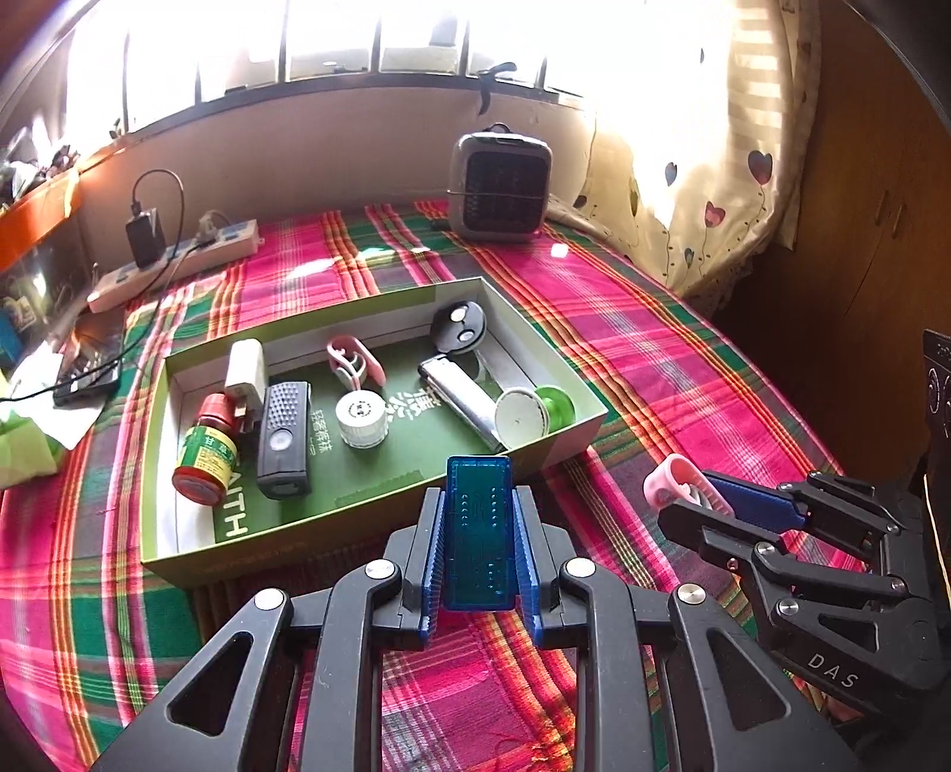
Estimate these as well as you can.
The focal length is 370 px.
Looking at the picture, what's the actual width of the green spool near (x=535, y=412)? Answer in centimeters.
Somewhere near 3 cm.

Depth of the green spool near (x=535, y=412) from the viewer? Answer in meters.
It's roughly 0.18 m from the lens.

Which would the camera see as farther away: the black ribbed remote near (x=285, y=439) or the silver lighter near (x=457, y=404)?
The silver lighter lies farther out.

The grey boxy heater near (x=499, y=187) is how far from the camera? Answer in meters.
Its depth is about 0.36 m.

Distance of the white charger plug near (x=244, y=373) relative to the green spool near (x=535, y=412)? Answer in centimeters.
16 cm

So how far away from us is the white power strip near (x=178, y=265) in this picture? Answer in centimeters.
Estimated at 29 cm.

